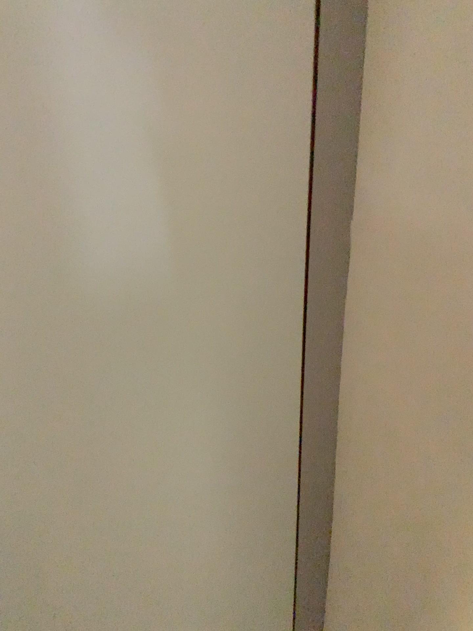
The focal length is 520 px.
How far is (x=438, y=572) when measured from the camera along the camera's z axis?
43 cm

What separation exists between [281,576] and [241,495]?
0.18 m

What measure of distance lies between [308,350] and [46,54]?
0.39 meters

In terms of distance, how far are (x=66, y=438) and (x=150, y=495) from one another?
0.44 ft

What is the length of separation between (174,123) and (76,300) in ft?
0.64

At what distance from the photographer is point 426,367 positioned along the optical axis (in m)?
0.43

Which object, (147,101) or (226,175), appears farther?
(226,175)

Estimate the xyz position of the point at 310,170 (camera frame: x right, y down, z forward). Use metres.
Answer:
(0.07, -0.14, 0.52)

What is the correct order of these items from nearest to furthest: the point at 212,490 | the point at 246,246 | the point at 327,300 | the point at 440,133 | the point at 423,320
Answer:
the point at 440,133 < the point at 423,320 < the point at 246,246 < the point at 327,300 < the point at 212,490

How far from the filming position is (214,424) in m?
0.62

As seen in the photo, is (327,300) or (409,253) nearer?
(409,253)

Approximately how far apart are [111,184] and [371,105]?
252mm

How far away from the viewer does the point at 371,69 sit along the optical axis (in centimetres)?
48

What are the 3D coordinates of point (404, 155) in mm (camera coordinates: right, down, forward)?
(140, -127, 434)

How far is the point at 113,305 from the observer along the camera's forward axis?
532mm

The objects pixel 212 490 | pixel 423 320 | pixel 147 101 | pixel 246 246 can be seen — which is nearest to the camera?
pixel 423 320

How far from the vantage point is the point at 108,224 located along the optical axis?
0.50 meters

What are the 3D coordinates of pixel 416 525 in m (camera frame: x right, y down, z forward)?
(0.16, 0.19, 0.47)

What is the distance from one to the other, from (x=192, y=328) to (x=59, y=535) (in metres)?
0.31

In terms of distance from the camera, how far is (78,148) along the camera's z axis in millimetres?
465

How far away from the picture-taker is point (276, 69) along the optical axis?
1.56 feet

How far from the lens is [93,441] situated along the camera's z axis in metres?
0.59

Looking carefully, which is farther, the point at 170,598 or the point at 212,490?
the point at 170,598
